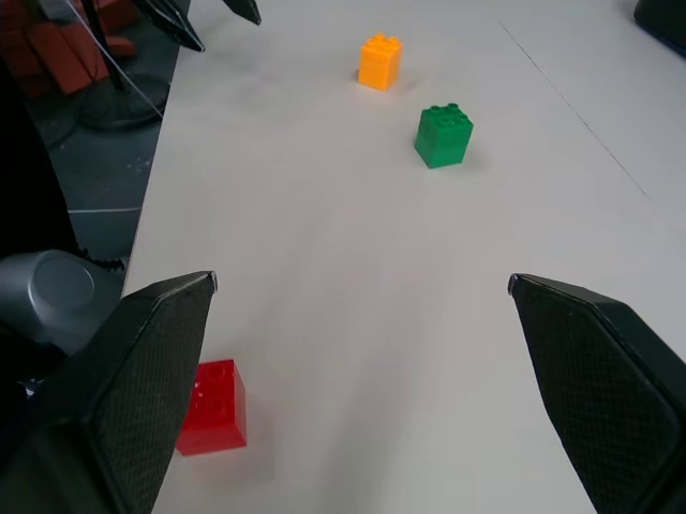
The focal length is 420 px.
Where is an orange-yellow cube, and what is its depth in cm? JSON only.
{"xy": [382, 53], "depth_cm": 39.1}
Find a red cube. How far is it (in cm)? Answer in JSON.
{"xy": [212, 427], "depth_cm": 17.4}
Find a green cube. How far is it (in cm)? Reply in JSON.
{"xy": [444, 133], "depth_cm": 31.8}
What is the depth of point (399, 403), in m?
0.221
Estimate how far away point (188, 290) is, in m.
0.084
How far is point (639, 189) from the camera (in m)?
0.337
